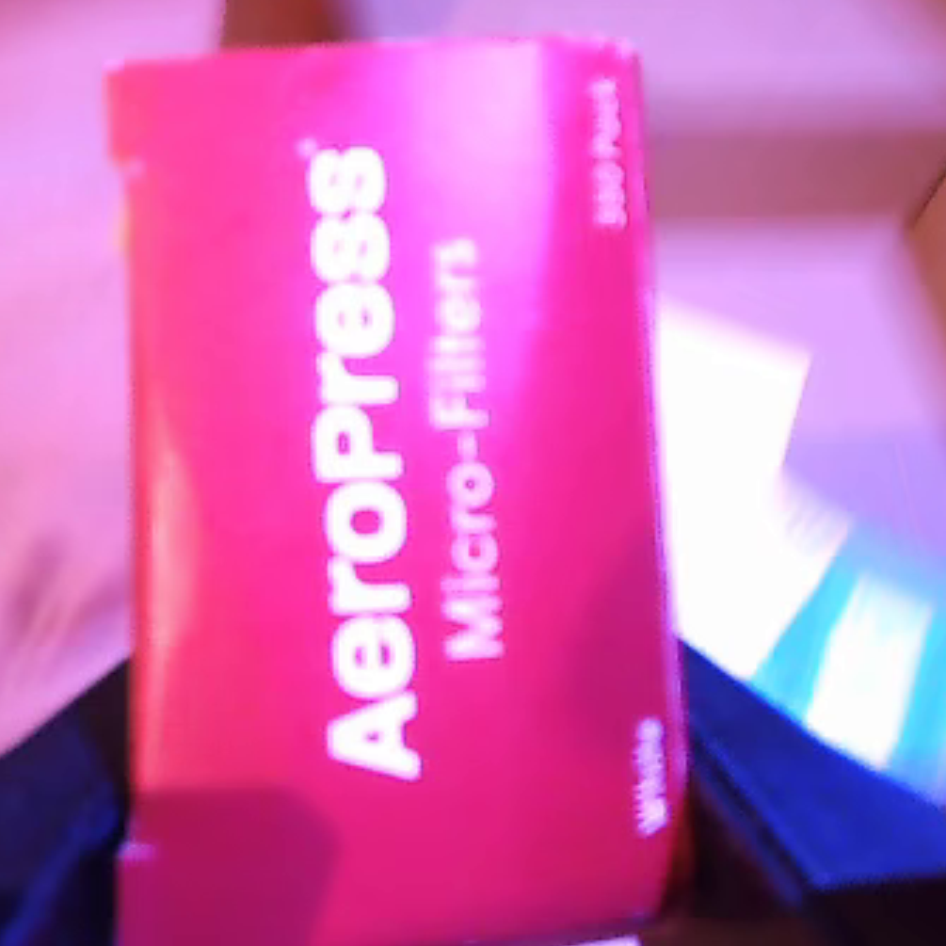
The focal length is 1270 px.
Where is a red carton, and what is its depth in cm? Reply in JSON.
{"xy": [410, 698], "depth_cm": 8.1}
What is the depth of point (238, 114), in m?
0.086
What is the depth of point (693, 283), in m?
0.451
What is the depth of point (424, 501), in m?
0.083
